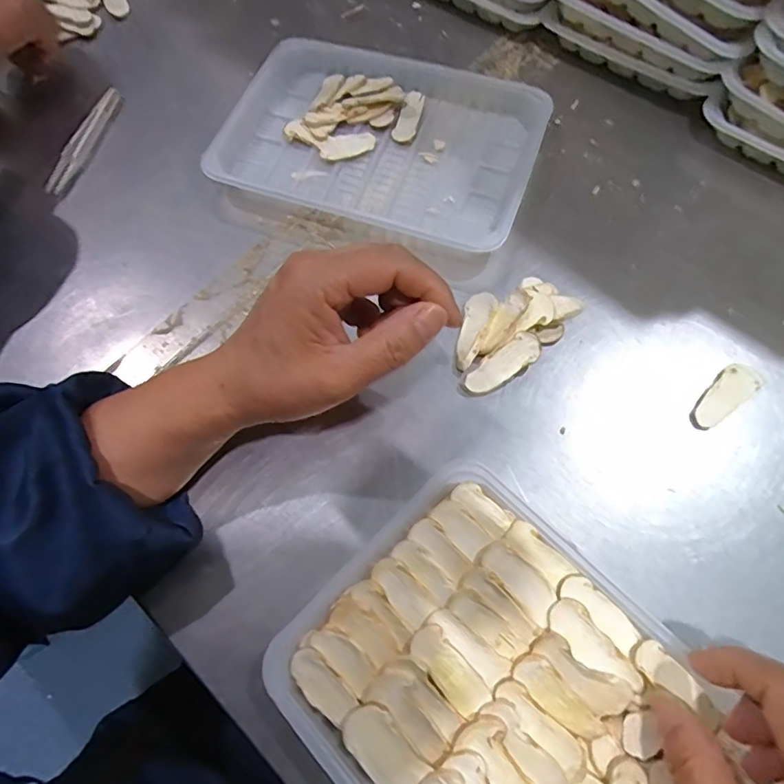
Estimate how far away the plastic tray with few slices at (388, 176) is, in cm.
40.9
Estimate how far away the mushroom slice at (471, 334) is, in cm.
34.6
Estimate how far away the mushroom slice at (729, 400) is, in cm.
32.8
